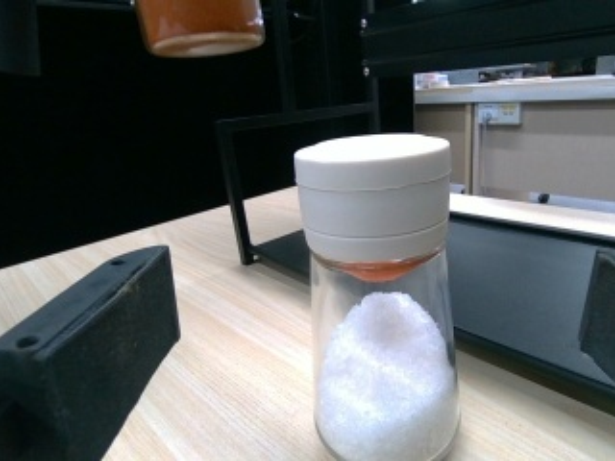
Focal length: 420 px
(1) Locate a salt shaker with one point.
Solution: (377, 289)
